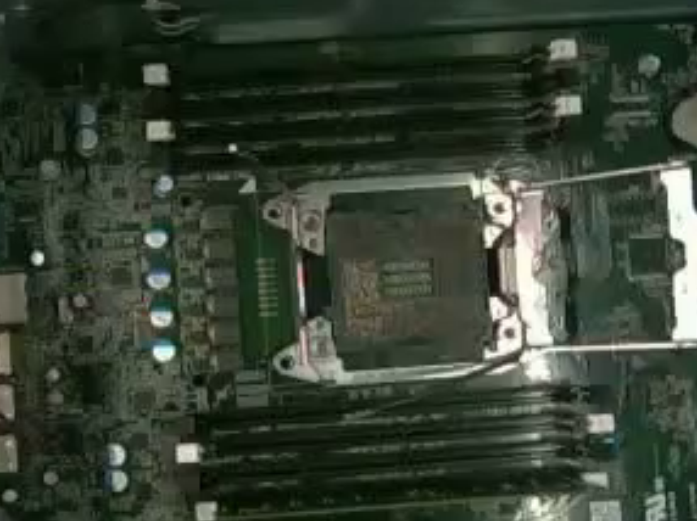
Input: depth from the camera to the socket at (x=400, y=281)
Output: 36.7 cm.
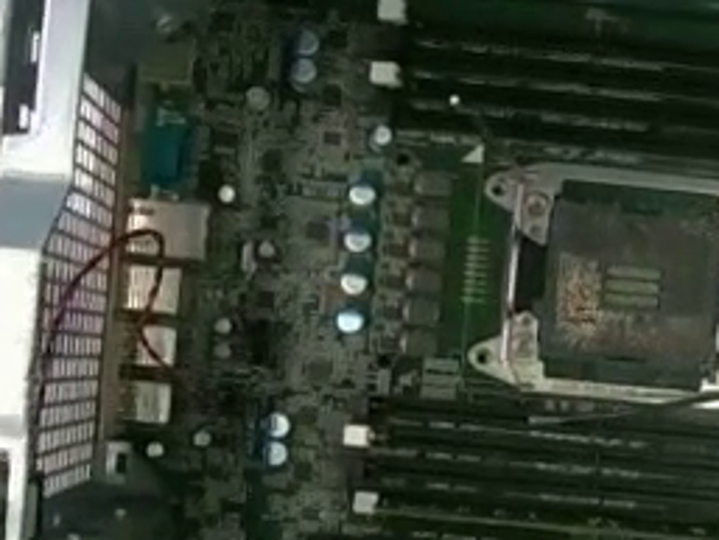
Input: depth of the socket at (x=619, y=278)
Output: 36.6 cm.
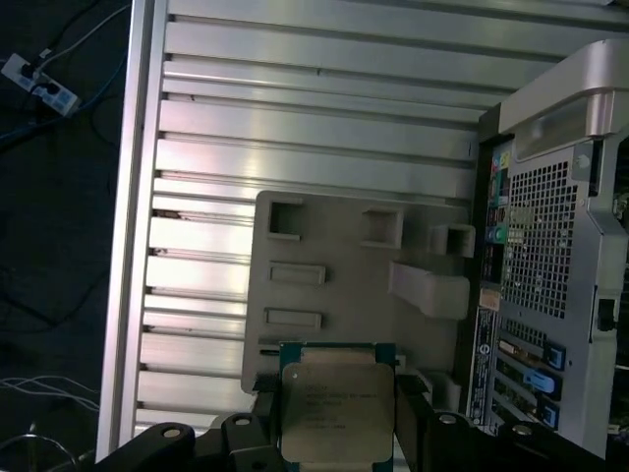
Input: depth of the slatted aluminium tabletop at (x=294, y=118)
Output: 39.5 cm.
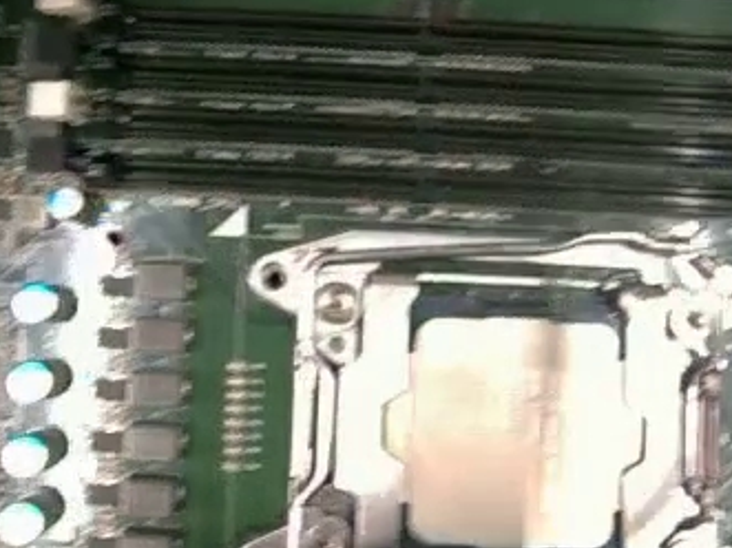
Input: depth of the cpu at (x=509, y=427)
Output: 16.9 cm.
